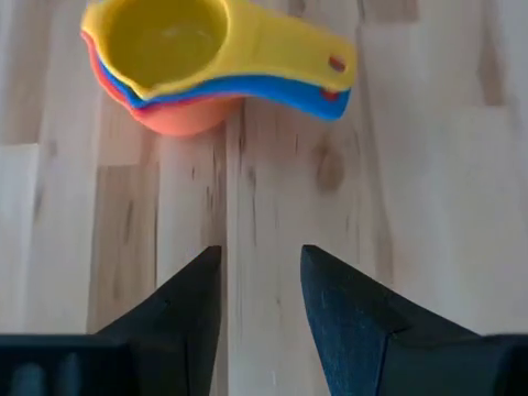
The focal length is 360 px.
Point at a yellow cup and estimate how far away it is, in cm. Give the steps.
Pixel: (173, 43)
Opposite edges: (97, 50), (354, 50)
Apparent span = 354 - 97 = 257 px
True span ~ 13.6 cm
Depth = focal length * true span / apparent span = 360 * 13.6 / 257 = 19.1 cm
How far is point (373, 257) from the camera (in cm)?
21.1
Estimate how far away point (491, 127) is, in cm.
22.0
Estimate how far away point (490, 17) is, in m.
0.234
